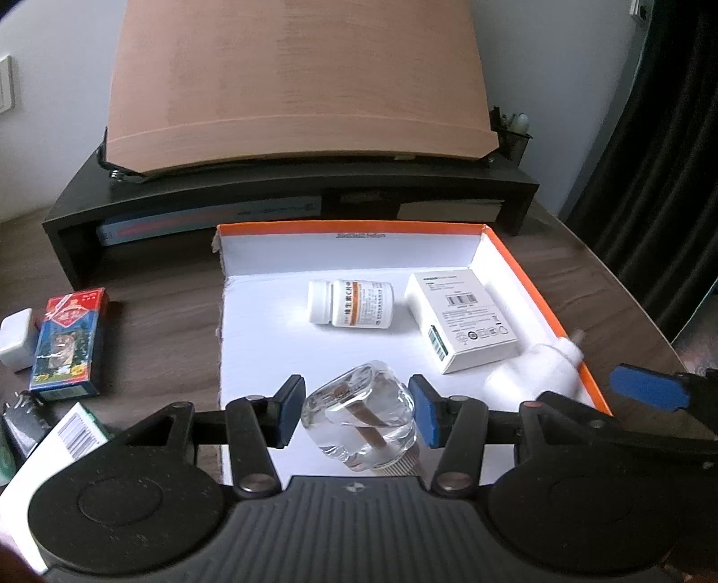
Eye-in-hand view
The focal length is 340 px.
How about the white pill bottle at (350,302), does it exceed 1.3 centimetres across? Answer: yes
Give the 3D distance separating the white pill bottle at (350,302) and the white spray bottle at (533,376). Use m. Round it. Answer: Around 0.12 metres, point to point.
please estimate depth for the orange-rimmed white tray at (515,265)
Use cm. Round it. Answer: About 24 centimetres.
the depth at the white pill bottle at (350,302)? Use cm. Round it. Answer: It's about 21 centimetres away.
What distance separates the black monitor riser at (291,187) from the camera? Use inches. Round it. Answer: The depth is 9 inches.
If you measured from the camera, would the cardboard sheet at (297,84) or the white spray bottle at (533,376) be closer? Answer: It's the white spray bottle.
